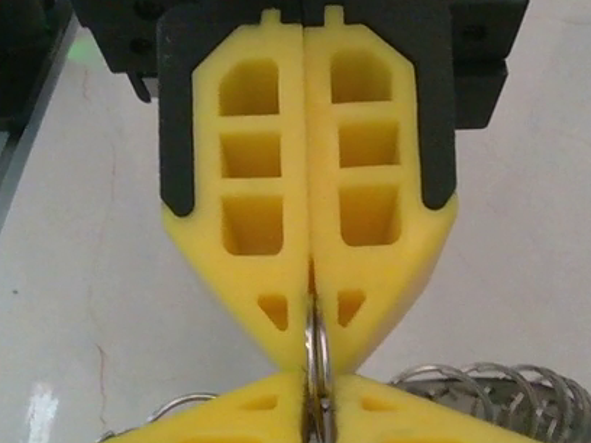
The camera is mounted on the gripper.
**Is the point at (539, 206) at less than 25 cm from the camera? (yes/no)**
No.

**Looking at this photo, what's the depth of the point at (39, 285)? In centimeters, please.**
28.8 cm.

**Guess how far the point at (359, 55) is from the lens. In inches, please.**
3.9 in.

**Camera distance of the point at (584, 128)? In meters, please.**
0.401 m.

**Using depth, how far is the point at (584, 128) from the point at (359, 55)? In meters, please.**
0.363 m.

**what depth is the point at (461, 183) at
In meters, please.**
0.355 m.

